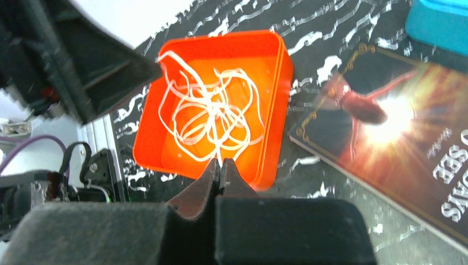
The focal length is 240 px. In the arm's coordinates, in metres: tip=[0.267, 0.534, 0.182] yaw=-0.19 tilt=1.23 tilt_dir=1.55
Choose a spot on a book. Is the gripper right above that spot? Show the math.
Book: at (382, 126)
Spot straight below the gripper: (283, 186)
Error right in the picture ≈ 0.113 m
Error up in the picture ≈ 0.053 m
Picture right, in the arm's axes = (cos(yaw), sin(yaw)) = (cos(-0.19), sin(-0.19)) = (0.982, -0.189)
Picture up, in the arm's axes = (-sin(yaw), cos(yaw)) = (0.189, 0.982)
Move = error right × picture right + error up × picture up = 0.113 × (0.982, -0.189) + 0.053 × (0.189, 0.982) = (0.121, 0.031) m
Goal = tip + move = (0.267, 0.534) + (0.121, 0.031) = (0.388, 0.565) m
Length of the move = √(0.121² + 0.031²) = 0.125 m
Lined up (within 0.02 m)? 0.125 ≥ 0.02, so no
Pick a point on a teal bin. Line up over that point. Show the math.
Teal bin: at (437, 16)
Spot straight below the gripper: (283, 186)
Error right in the picture ≈ 0.169 m
Error up in the picture ≈ 0.142 m
Picture right, in the arm's axes = (cos(yaw), sin(yaw)) = (cos(-0.19), sin(-0.19)) = (0.982, -0.189)
Picture up, in the arm's axes = (-sin(yaw), cos(yaw)) = (0.189, 0.982)
Move = error right × picture right + error up × picture up = 0.169 × (0.982, -0.189) + 0.142 × (0.189, 0.982) = (0.193, 0.108) m
Goal = tip + move = (0.267, 0.534) + (0.193, 0.108) = (0.460, 0.642) m
Length of the move = √(0.193² + 0.108²) = 0.221 m
Lined up already (within 0.02 m)? 0.221 ≥ 0.02, so no
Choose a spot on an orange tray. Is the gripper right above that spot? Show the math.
Orange tray: at (252, 51)
Spot straight below the gripper: (283, 186)
Error right in the picture ≈ -0.021 m
Error up in the picture ≈ 0.180 m
Picture right, in the arm's axes = (cos(yaw), sin(yaw)) = (cos(-0.19), sin(-0.19)) = (0.982, -0.189)
Picture up, in the arm's axes = (-sin(yaw), cos(yaw)) = (0.189, 0.982)
Move = error right × picture right + error up × picture up = -0.021 × (0.982, -0.189) + 0.180 × (0.189, 0.982) = (0.013, 0.181) m
Goal = tip + move = (0.267, 0.534) + (0.013, 0.181) = (0.280, 0.715) m
Length of the move = √(0.013² + 0.181²) = 0.181 m
Lined up (within 0.02 m)? 0.181 ≥ 0.02, so no
